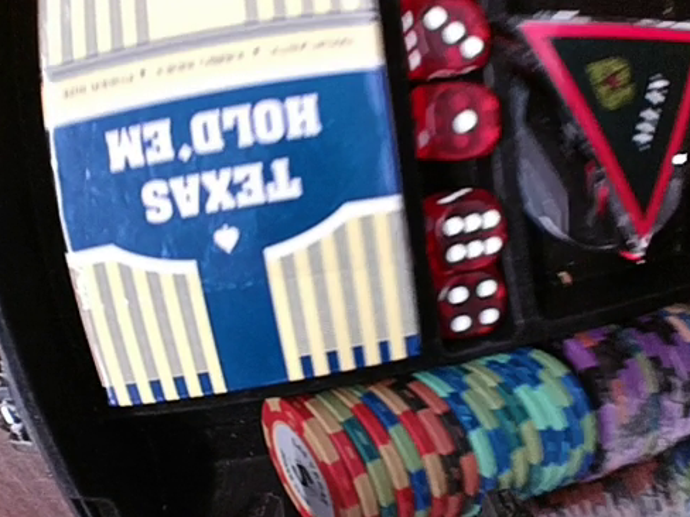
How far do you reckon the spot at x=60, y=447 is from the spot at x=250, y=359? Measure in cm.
About 4.4 centimetres, straight-line.

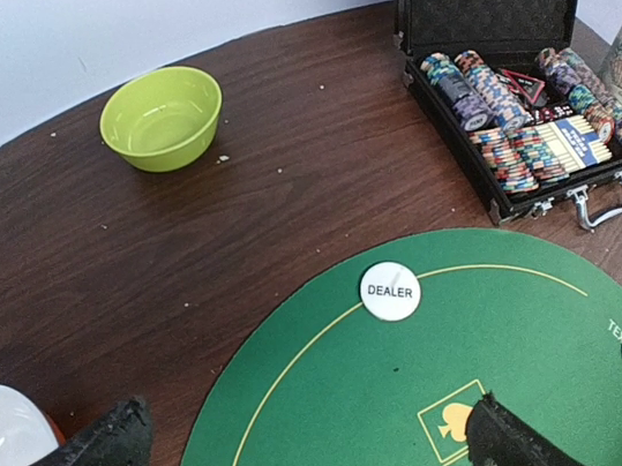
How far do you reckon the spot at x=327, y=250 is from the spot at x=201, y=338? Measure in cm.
About 12.0 centimetres, straight-line.

